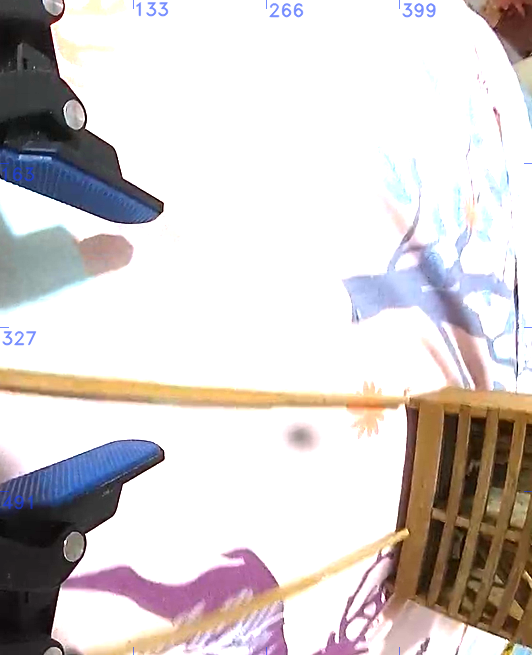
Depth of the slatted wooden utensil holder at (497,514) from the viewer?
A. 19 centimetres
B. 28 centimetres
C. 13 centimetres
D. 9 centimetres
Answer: A. 19 centimetres
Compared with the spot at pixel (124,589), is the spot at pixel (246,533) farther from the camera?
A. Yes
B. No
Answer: A. Yes
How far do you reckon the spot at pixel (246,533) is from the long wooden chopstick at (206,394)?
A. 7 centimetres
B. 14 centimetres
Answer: A. 7 centimetres
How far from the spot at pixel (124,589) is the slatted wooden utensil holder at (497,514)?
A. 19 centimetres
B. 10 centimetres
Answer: A. 19 centimetres
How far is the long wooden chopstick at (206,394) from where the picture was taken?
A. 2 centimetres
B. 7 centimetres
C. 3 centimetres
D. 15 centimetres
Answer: D. 15 centimetres
